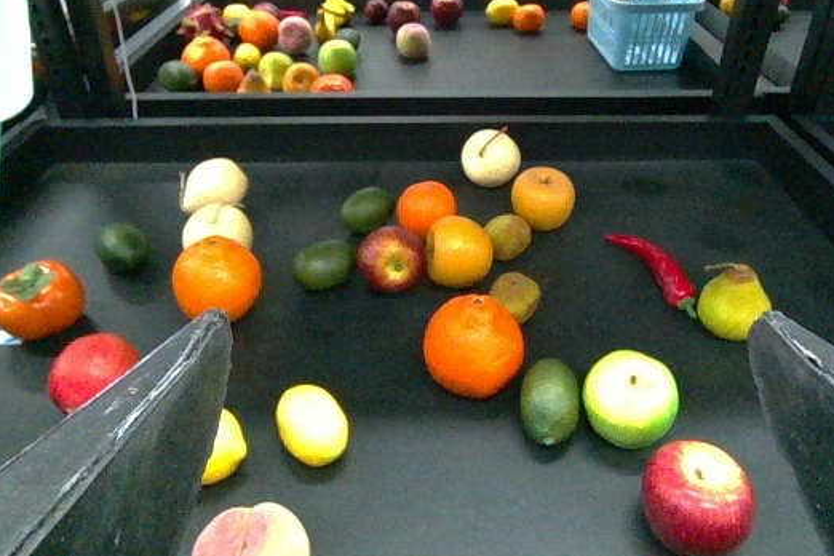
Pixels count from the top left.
(1) To reach the red chili at (679, 294) starting at the red apple at (392, 254), which would be the wrong way to move in the image, right or left?
Solution: left
(2) If an object at the centre and the green apple at (630, 390) were listed from left to right, would the green apple at (630, 390) be listed after or before the centre object?
Solution: after
(3) Put a dot at the midpoint of the red apple at (392, 254) and the red chili at (679, 294): is the red chili at (679, 294) to the dot's right or left?
Solution: right
(4) Turn the photo upside down with a half-turn. Is the green apple at (630, 390) then to the left or right of the orange at (473, 342)?
Solution: left
